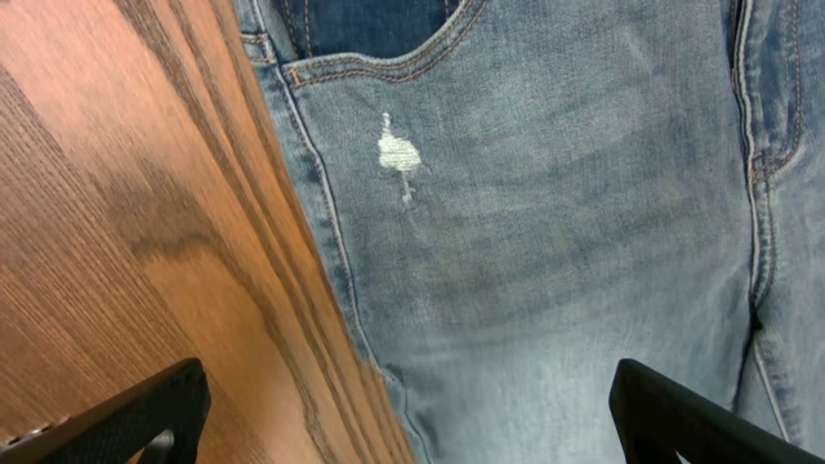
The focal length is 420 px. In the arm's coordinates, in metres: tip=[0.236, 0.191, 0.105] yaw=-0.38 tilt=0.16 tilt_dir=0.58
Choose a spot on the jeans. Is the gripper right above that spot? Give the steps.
Jeans: at (554, 152)
Going straight down, the gripper lands at: (390, 222)
Gap right in the picture ≈ 0.081 m
Gap up in the picture ≈ 0.035 m
Picture right, in the arm's axes = (cos(yaw), sin(yaw)) = (cos(-0.38), sin(-0.38)) = (0.929, -0.371)
Picture up, in the arm's axes = (-sin(yaw), cos(yaw)) = (0.371, 0.929)
Move = gap right · picture right + gap up · picture up = 0.081 · (0.929, -0.371) + 0.035 · (0.371, 0.929) = (0.088, 0.002) m
Goal = tip + move = (0.236, 0.191) + (0.088, 0.002) = (0.324, 0.193) m
Length of the move = √(0.088² + 0.002²) = 0.088 m
Lined up (within 0.02 m)? 0.088 ≥ 0.02, so no
